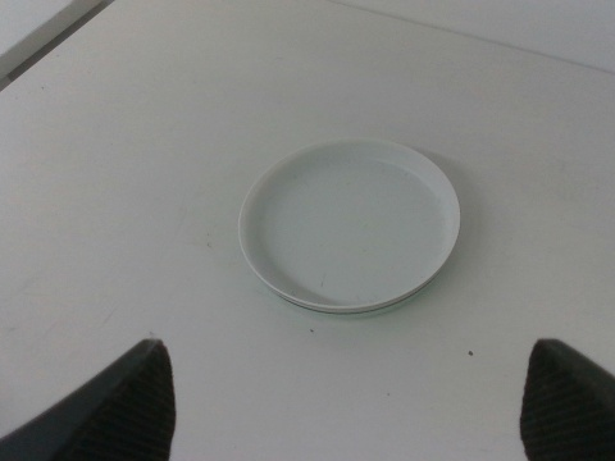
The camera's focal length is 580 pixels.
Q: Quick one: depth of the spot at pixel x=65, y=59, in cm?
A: 72.5 cm
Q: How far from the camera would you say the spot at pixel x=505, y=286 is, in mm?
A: 462 mm
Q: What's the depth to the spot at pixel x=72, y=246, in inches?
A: 21.8 in
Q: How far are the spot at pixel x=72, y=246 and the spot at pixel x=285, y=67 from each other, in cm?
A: 29.5 cm
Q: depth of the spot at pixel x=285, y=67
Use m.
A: 0.650 m
